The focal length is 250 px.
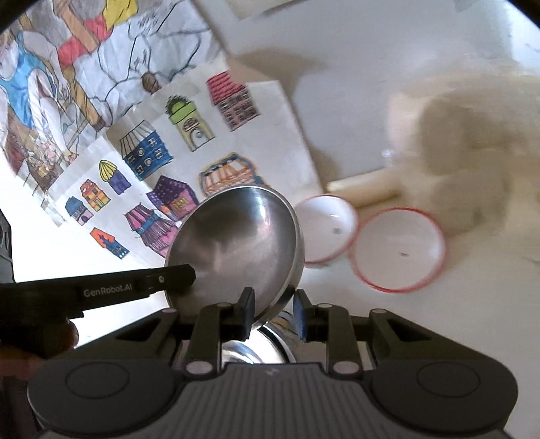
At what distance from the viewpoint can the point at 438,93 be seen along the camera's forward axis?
13.8 centimetres

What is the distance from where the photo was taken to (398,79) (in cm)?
20.8

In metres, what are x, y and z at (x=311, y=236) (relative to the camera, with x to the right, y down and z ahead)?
(0.047, 0.003, 0.303)

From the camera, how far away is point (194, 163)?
0.277 m

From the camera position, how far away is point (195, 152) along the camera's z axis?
266 mm

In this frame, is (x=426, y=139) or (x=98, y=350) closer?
(x=98, y=350)

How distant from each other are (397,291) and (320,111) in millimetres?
192

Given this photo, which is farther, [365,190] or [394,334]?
[365,190]

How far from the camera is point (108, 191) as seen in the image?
11.30 inches

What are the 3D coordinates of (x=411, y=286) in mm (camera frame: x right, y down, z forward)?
(115, 44, 181)

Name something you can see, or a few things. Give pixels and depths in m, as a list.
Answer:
- table (371, 44): 0.181 m

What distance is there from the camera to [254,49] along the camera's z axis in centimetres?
18.6

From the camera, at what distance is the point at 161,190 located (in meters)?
0.294

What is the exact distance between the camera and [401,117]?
0.170 meters

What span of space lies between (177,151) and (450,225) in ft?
1.003

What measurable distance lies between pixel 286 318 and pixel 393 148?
20.2 centimetres

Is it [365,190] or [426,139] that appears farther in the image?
[365,190]

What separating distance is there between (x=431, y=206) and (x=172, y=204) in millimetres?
304
